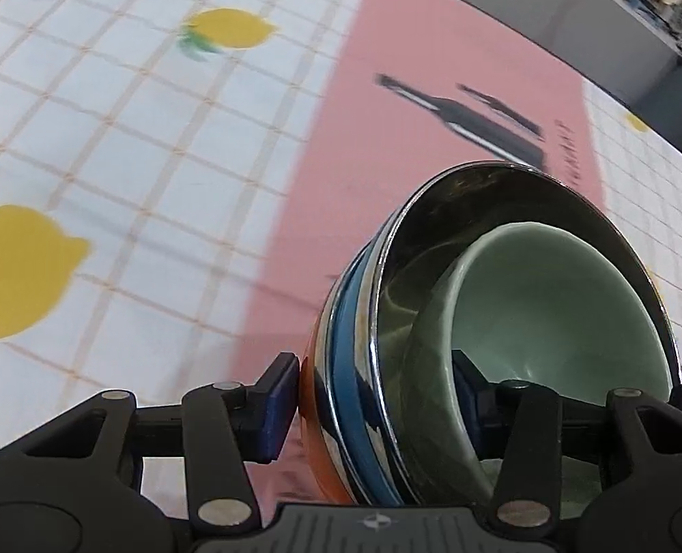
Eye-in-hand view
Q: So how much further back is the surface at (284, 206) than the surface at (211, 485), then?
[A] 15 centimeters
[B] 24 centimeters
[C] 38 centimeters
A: B
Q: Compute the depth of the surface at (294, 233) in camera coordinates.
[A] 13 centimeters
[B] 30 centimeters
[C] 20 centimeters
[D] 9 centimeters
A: B
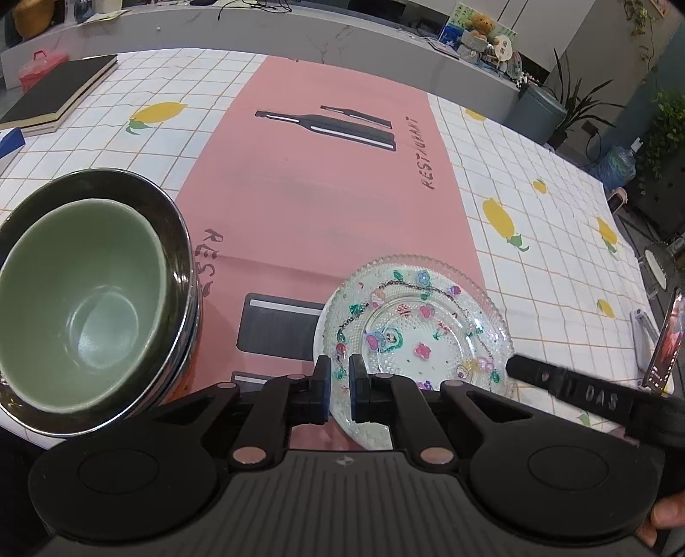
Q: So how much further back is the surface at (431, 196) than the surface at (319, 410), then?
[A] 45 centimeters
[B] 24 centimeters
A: B
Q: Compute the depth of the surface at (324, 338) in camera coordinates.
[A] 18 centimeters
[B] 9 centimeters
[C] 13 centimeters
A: A
